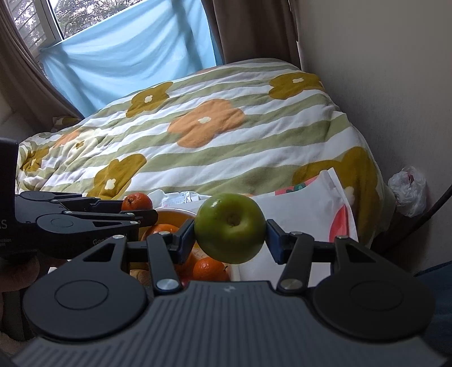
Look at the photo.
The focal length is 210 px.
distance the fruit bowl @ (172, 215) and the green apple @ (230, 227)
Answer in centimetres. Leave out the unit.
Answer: 15.2
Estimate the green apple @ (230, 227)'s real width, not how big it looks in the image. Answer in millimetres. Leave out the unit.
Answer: 43
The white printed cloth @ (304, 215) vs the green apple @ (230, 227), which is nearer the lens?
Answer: green apple
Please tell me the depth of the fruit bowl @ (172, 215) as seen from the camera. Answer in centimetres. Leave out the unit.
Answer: 25.3
